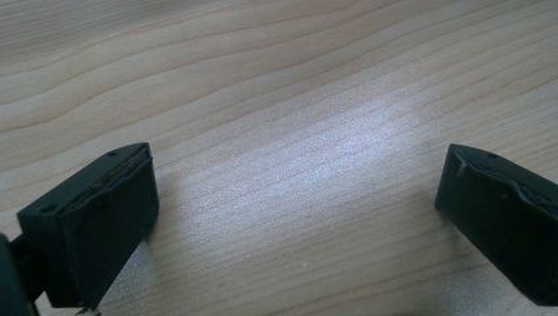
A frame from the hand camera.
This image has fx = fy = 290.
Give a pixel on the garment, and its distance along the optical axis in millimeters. I don't see any garment in this image.
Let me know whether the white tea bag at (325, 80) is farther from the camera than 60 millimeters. I'd need a view that shows the white tea bag, and this one doesn't.
Find the wooden table. Give the pixel, then the depth in millimeters. (263, 79), 119 millimeters
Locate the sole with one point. I can't find the sole in this picture.
